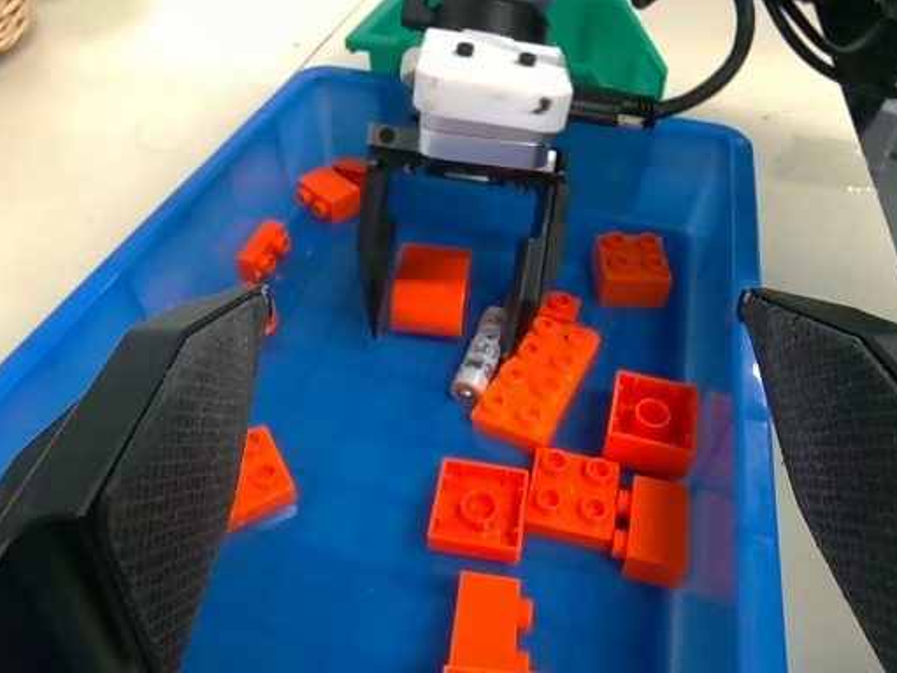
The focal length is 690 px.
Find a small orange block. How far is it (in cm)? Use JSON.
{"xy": [629, 264], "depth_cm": 30.0}
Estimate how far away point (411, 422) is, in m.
0.27
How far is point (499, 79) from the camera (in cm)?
20.6
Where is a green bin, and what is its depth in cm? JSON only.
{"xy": [602, 39], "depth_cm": 43.6}
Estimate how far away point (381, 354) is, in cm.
29.2
